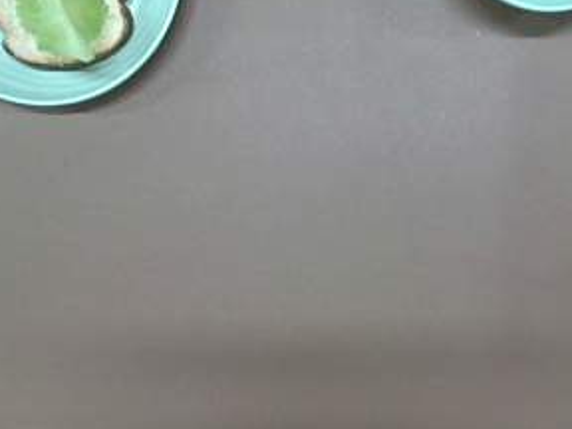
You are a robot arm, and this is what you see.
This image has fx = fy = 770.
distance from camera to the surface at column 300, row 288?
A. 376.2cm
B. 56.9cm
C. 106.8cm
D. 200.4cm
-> B
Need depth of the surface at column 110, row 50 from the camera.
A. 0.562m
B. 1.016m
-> A
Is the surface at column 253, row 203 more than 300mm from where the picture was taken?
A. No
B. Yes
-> B
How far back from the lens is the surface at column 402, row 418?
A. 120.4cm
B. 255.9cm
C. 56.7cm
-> C
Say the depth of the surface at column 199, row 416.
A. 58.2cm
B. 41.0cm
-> A
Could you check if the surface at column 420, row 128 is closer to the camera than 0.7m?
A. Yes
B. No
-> A
